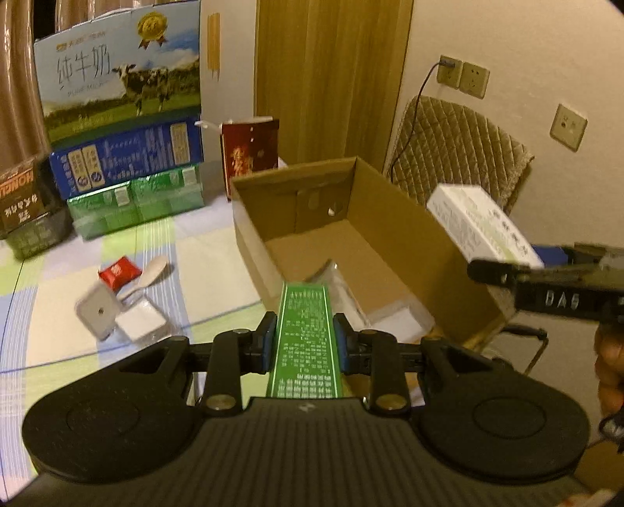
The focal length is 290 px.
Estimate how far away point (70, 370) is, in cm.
27.3
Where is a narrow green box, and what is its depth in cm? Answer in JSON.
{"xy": [306, 343], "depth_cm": 12.0}
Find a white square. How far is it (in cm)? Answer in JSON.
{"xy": [140, 322], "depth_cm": 31.6}
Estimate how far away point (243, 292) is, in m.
0.409
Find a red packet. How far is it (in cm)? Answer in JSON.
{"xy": [118, 271], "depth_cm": 38.3}
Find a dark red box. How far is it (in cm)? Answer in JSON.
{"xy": [250, 150], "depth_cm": 49.3}
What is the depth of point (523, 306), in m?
0.131
